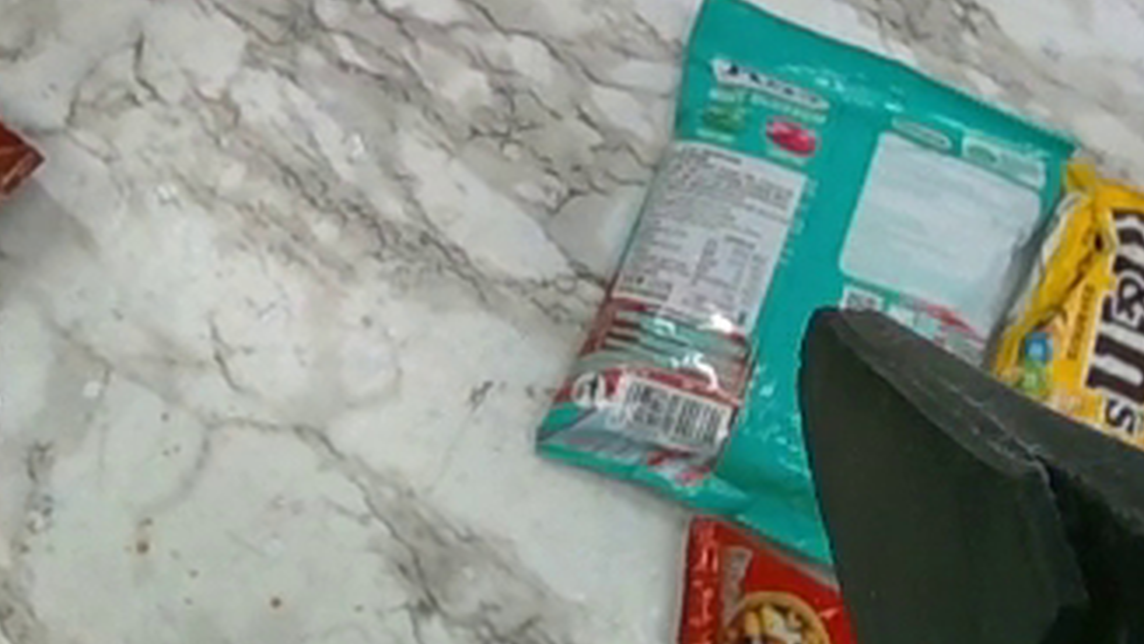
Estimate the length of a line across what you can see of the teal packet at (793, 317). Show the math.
Physical span ≈ 16.5 cm
Edge pixels: (714, 517), (895, 65)
Span in the image = √((895 − 714)² + (517 − 65)²) = 487 px
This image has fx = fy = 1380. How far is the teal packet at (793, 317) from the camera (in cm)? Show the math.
Distance from the camera = focal length × physical span / span in the image = 1380 × 16.5 / 487 = 46.8 cm
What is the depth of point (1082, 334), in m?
0.442
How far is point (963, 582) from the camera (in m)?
0.105
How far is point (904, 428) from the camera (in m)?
0.117
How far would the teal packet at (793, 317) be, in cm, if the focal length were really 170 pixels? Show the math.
Distance from the camera = focal length × physical span / span in the image = 170 × 16.5 / 487 = 5.8 cm
